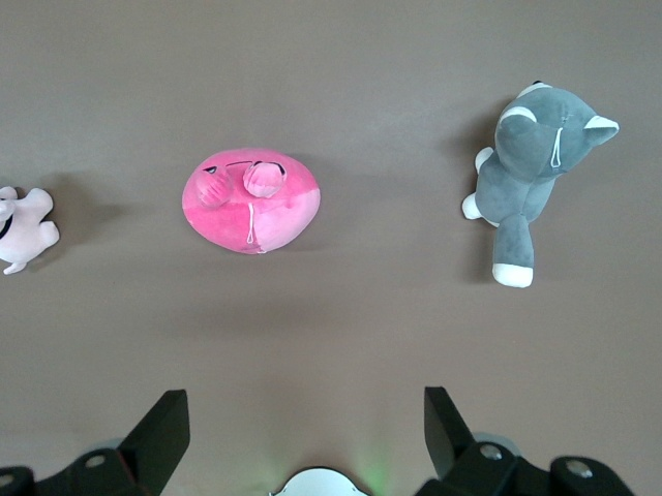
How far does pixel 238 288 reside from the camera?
2.209 ft

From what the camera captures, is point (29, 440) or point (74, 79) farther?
point (29, 440)

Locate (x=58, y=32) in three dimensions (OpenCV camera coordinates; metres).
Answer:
(-0.424, -0.335, 0.611)

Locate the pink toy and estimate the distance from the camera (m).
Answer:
(251, 202), 0.497 m

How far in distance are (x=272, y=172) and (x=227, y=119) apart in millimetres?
226

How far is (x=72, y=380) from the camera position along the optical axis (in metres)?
0.713

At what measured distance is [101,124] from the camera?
0.633 metres

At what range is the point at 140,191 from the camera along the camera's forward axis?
2.133ft

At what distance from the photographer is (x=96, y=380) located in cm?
71.1

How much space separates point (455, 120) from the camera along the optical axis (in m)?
0.615

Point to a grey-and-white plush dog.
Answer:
(532, 181)

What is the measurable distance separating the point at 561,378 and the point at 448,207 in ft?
1.180

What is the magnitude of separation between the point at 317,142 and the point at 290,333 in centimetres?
32.0

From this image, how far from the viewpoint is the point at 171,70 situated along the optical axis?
616mm

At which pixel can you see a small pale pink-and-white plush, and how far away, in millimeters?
(23, 229), 607 millimeters

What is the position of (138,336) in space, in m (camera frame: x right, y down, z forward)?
(-0.341, 0.151, 0.694)

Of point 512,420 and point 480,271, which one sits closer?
point 480,271

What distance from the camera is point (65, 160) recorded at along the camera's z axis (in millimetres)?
645

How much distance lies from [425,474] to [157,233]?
0.637m
